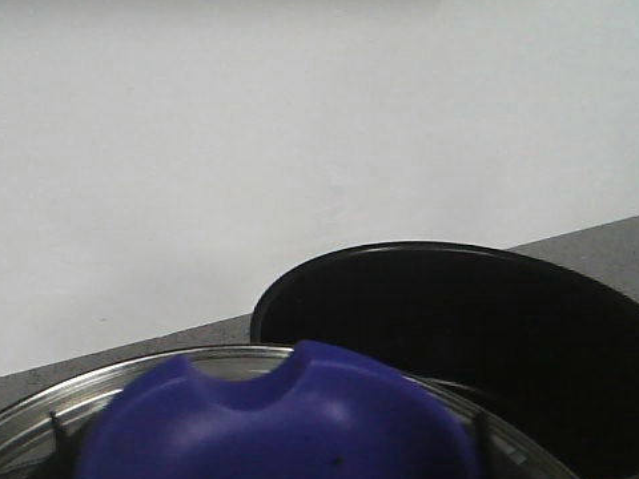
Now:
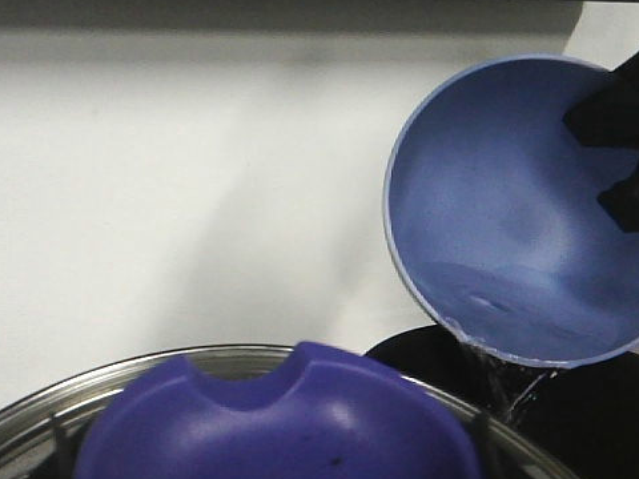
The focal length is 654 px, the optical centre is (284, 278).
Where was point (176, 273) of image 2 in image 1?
[64, 223]
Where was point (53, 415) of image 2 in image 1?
on the gripper
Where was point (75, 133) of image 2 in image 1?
out of view
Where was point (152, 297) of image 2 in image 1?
[39, 251]
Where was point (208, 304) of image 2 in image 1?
[104, 254]
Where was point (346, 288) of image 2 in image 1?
[253, 227]
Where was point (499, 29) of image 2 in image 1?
out of view
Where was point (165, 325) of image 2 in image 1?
[58, 281]
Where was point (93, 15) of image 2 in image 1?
out of view
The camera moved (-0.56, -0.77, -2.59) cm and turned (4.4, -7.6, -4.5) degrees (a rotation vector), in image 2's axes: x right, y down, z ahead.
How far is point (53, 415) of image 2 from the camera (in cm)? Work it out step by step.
In image 1: it moves with the camera, so can't triangulate
Depth ≈ 16.8 cm
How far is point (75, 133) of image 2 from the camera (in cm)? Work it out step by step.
In image 1: out of view, so can't triangulate
Depth ≈ 41.7 cm
